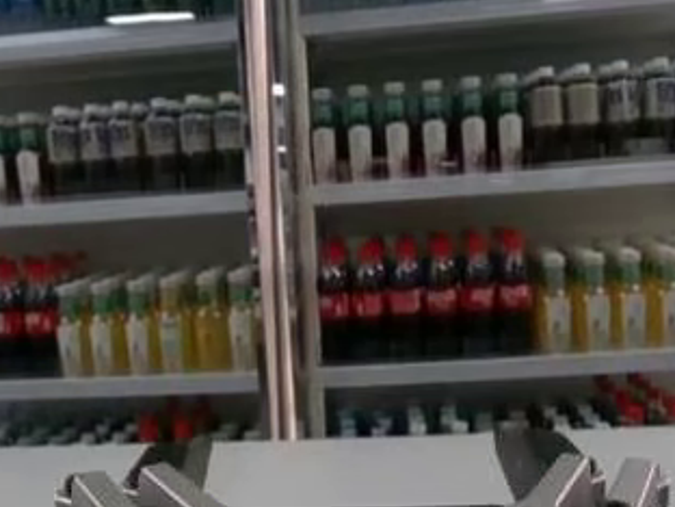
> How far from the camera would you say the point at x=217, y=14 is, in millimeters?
1491 mm
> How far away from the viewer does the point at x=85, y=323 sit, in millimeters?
1462 mm
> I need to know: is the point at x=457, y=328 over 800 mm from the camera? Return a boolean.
true
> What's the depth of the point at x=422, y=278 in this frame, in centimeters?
142.5 cm
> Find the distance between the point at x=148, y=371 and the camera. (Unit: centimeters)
144.5 cm
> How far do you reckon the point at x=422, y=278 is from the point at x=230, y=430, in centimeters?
52.7 cm
